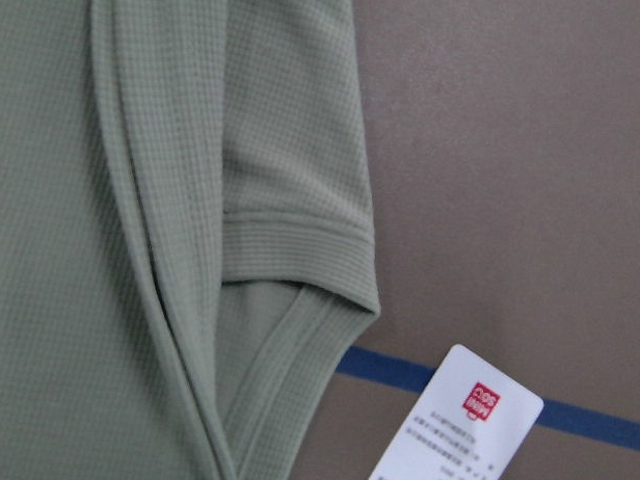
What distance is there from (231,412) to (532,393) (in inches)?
4.14

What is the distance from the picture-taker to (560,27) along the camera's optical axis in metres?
0.178

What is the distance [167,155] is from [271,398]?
3.25 inches

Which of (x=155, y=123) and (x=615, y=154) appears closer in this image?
(x=155, y=123)

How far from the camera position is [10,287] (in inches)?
5.62

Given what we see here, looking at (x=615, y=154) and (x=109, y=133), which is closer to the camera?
(x=109, y=133)

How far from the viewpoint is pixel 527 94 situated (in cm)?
17.5

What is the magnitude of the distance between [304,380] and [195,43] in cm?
11.3

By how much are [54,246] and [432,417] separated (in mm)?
134

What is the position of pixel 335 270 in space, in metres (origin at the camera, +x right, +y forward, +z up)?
(0.005, 0.152, -0.010)

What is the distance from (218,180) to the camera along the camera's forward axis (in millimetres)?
150

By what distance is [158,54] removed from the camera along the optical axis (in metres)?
0.147

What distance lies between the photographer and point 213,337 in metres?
0.149

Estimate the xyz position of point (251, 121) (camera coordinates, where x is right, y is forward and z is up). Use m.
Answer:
(-0.022, 0.156, 0.039)

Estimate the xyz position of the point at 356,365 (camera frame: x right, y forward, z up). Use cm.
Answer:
(1.2, 16.2, -4.2)

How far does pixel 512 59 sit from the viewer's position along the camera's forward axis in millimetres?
174

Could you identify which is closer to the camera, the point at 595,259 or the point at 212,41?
the point at 212,41

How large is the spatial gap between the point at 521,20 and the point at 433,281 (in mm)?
101

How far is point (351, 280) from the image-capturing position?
0.152 metres

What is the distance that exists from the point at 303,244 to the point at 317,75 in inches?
2.21

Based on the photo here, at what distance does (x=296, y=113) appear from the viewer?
158 mm
